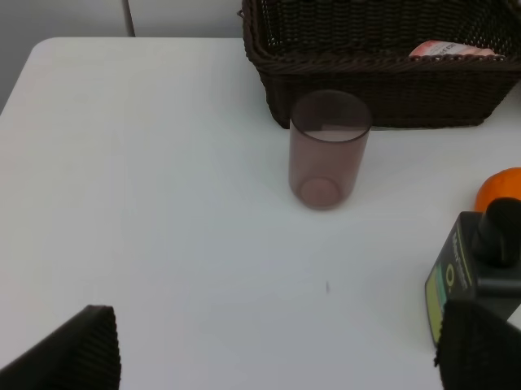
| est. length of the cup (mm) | 111 |
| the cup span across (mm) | 62 |
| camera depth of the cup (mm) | 400 |
